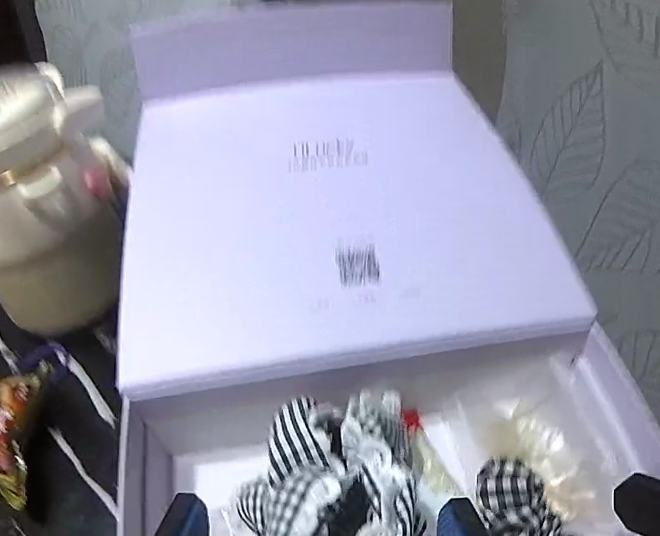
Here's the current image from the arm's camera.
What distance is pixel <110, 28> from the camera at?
504 millimeters.
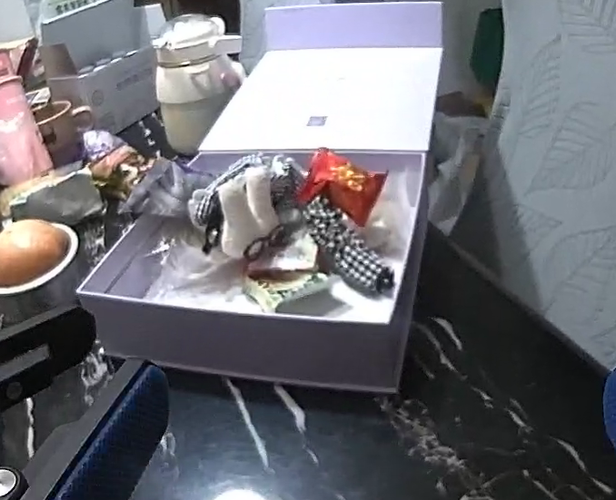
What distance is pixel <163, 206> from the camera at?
444 millimeters.
